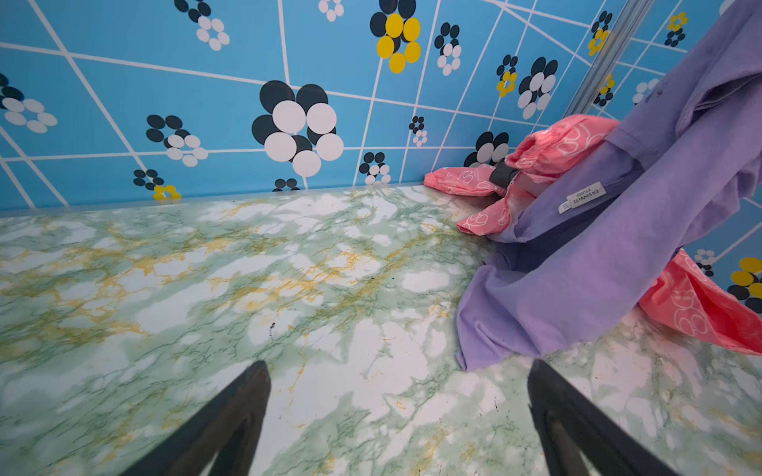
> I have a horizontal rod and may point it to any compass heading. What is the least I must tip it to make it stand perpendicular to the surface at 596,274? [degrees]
17
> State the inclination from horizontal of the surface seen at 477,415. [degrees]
0
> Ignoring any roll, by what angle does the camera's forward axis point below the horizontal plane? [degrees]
44
